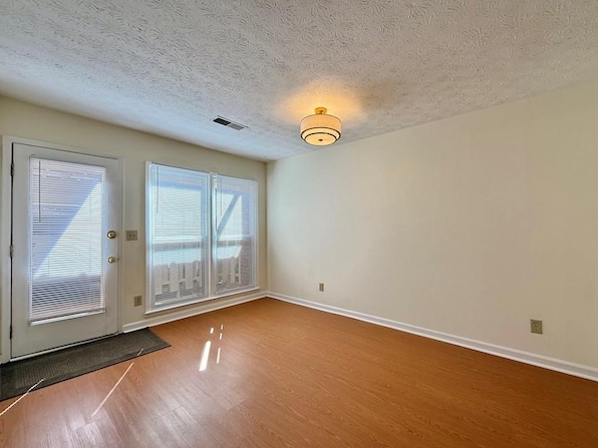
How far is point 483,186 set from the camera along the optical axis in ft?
8.59

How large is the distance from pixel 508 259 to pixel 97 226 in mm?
4220

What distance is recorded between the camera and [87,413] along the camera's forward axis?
180 centimetres

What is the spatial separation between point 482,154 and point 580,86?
0.81 m

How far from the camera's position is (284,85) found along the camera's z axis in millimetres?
2206

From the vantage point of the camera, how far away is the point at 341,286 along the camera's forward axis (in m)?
3.77

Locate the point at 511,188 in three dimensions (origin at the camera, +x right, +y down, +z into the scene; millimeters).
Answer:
(2007, -330, 2457)

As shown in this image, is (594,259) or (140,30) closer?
(140,30)

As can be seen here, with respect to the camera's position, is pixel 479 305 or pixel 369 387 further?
pixel 479 305

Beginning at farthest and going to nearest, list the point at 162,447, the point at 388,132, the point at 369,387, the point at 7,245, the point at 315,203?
the point at 315,203, the point at 388,132, the point at 7,245, the point at 369,387, the point at 162,447

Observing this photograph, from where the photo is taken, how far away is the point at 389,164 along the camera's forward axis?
3.30m

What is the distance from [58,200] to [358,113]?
315 centimetres

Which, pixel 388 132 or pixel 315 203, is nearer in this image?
pixel 388 132

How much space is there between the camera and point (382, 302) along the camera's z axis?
3348 mm

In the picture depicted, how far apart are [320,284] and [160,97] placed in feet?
9.94

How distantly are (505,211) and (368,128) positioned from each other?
1.67 m

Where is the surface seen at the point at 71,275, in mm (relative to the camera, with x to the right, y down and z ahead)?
(-2318, 526, 2798)

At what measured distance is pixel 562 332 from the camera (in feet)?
7.18

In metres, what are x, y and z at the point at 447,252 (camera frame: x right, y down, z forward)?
(1.62, 0.31, 2.84)

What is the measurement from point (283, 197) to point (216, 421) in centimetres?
335

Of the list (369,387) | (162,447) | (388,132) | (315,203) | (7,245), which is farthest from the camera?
(315,203)

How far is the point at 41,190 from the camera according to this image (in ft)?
8.75

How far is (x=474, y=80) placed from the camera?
6.94ft
